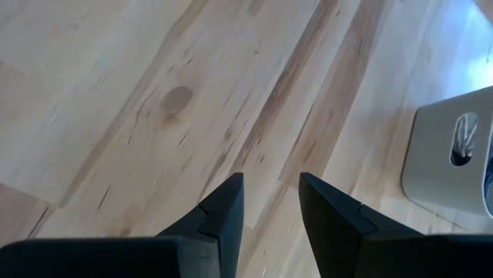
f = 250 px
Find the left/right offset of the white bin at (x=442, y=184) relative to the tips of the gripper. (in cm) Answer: Right by 18.4 centimetres
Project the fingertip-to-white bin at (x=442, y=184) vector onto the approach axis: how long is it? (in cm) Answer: 12.3 centimetres
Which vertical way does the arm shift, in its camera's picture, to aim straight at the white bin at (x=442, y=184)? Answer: Down
